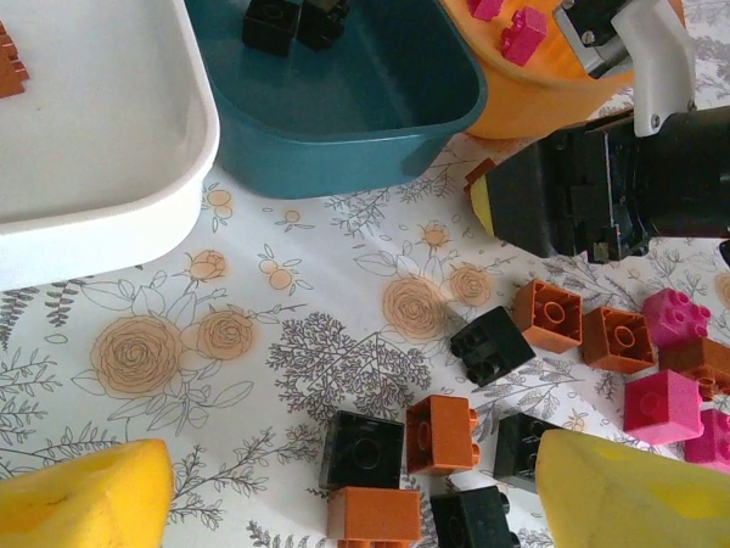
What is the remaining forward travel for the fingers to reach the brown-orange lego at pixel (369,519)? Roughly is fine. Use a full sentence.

Along the tool axis, the brown-orange lego at pixel (369,519) sits beyond the tool tip by 0.06 m.

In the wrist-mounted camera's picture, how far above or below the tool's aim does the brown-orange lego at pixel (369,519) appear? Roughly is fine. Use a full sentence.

From the hand camera's perspective, the brown-orange lego at pixel (369,519) is offset from the gripper centerline by 0.09 m down.

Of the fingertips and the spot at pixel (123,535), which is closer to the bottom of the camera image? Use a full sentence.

The spot at pixel (123,535) is closer to the bottom edge than the fingertips.

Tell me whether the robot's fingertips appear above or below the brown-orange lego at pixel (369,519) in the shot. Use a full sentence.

In the shot, the robot's fingertips are above the brown-orange lego at pixel (369,519).

